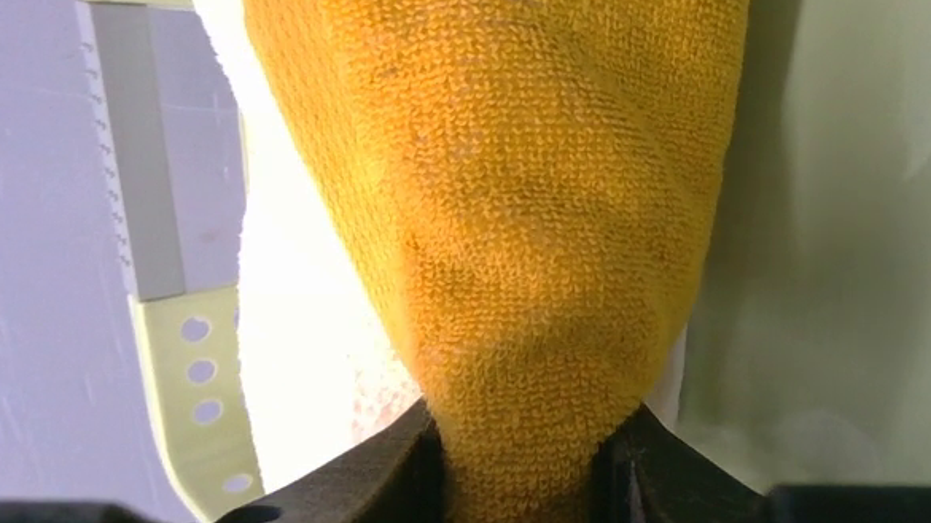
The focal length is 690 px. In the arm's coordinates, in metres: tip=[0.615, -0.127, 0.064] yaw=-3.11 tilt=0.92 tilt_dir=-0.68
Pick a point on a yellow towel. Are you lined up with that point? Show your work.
Yellow towel: at (502, 58)
Going straight down, the gripper lands at: (653, 336)
Offset right in the picture ≈ 0.023 m (measured parallel to the ground, though from here the point appears left of the landing spot)
Offset up in the picture ≈ 0.067 m
Picture right, in the arm's axes = (cos(yaw), sin(yaw)) = (cos(-3.11), sin(-3.11)) = (-1.000, -0.032)
Picture up, in the arm's axes = (-sin(yaw), cos(yaw)) = (0.032, -1.000)
Move = offset right × picture right + offset up × picture up = 0.023 × (-1.000, -0.032) + 0.067 × (0.032, -1.000) = (-0.021, -0.068) m
New position = tip + move = (0.615, -0.127) + (-0.021, -0.068) = (0.594, -0.195) m
Length of the move = √((-0.021)² + (-0.068)²) = 0.071 m
Lined up (within 0.02 m)? 0.071 ≥ 0.02, so no
